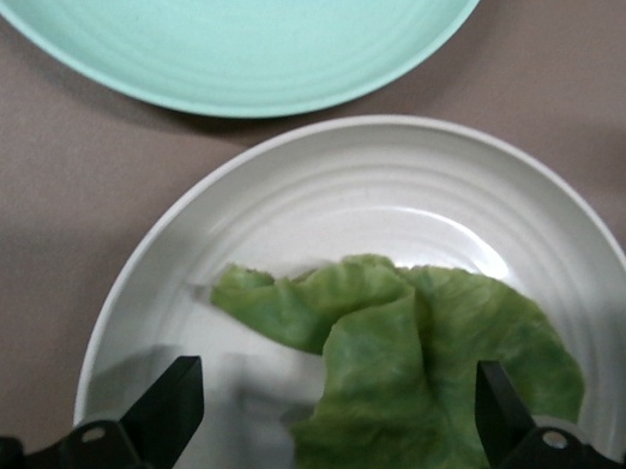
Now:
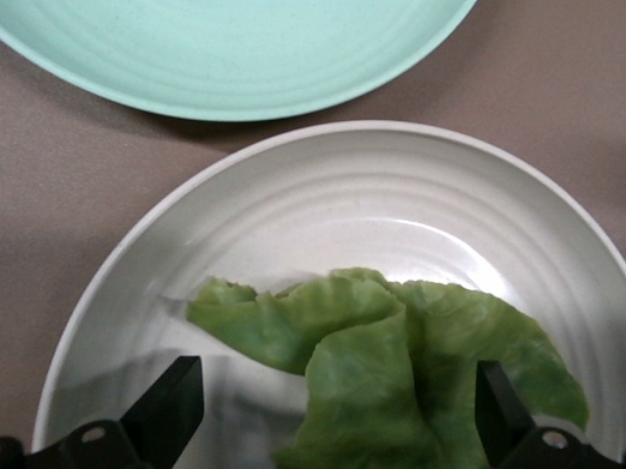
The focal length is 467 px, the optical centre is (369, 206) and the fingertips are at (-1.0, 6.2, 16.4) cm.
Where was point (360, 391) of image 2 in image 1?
[374, 368]
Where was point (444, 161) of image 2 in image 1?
[449, 153]
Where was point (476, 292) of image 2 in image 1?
[480, 275]
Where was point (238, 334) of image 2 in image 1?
[258, 316]
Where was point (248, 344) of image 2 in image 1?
[268, 326]
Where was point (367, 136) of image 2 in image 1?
[377, 130]
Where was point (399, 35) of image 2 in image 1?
[407, 33]
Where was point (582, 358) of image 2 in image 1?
[579, 339]
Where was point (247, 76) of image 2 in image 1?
[262, 73]
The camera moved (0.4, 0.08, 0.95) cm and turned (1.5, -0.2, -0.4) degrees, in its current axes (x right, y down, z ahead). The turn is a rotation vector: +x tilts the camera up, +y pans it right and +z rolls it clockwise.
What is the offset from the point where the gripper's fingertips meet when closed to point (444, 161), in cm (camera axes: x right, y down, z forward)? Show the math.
Match in image 1: (449, 153)
Lens distortion: small
With the camera's turn undone = (449, 153) rotated by (-1.5, 0.2, 0.4) degrees = (451, 166)
Parallax in x = 451 - 444 = 7 px, too small to triangulate
Depth by eye ≈ 15.8 cm
Right of the camera = (x - centre x) * depth / focal length = (444 - 369) * 15.8 / 467 = 2.5 cm
Down from the camera = (y - centre y) * depth / focal length = (161 - 206) * 15.8 / 467 = -1.5 cm
Offset = (right, down, depth) - fingertips = (2.5, -1.5, 15.8) - (-1.0, 6.2, 16.4) = (3.5, -7.7, -0.6) cm
If I closed now, would that point be between the fingertips? no
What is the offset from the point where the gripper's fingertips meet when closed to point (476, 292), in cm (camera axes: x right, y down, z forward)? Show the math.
Match in image 1: (480, 275)
Lens distortion: small
With the camera's turn undone = (480, 275) rotated by (-1.5, 0.2, 0.4) degrees = (482, 288)
Parallax in x = 482 - 476 = 6 px, too small to triangulate
Depth by eye ≈ 16.0 cm
Right of the camera = (x - centre x) * depth / focal length = (476 - 369) * 16.0 / 467 = 3.7 cm
Down from the camera = (y - centre y) * depth / focal length = (292 - 206) * 16.0 / 467 = 2.9 cm
Offset = (right, down, depth) - fingertips = (3.7, 2.9, 16.0) - (-1.0, 6.2, 16.4) = (4.7, -3.3, -0.4) cm
If I closed now, would that point be between the fingertips? no
